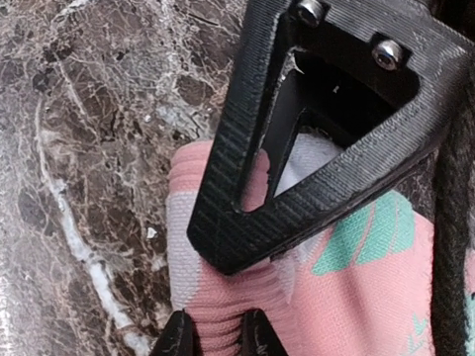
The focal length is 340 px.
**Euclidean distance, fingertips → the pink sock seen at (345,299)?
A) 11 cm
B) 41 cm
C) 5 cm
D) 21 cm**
C

